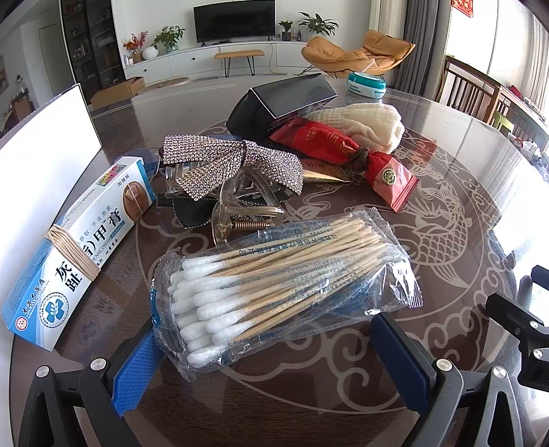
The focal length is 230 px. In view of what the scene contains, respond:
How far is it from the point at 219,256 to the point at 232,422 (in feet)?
0.267

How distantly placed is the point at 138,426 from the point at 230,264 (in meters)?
0.102

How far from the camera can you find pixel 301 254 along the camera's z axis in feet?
0.368

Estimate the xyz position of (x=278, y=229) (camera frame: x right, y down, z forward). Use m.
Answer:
(0.002, 0.003, 0.122)

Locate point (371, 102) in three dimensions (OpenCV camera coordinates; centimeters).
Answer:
(16.7, -21.3, 34.2)

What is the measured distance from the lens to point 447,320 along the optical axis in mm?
109

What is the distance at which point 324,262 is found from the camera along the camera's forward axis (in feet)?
0.360

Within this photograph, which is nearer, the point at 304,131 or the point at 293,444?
the point at 293,444

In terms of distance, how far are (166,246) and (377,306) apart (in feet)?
0.437

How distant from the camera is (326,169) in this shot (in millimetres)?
187

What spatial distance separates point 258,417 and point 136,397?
56 millimetres

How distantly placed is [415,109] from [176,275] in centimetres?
48.0

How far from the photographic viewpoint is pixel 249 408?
0.083 m

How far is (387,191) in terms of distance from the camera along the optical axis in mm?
166

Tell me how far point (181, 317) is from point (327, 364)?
0.240ft

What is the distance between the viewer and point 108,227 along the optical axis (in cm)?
12.7

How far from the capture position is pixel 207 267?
10.1cm

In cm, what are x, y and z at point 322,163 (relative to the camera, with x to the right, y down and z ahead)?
(4.1, -5.2, 19.2)

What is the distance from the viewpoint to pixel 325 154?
0.186 m

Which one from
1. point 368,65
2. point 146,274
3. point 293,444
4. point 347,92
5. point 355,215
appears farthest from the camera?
point 368,65

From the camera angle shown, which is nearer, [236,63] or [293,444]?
[293,444]

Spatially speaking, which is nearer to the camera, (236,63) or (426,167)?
(426,167)

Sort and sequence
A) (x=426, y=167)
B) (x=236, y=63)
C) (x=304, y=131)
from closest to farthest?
(x=304, y=131)
(x=426, y=167)
(x=236, y=63)
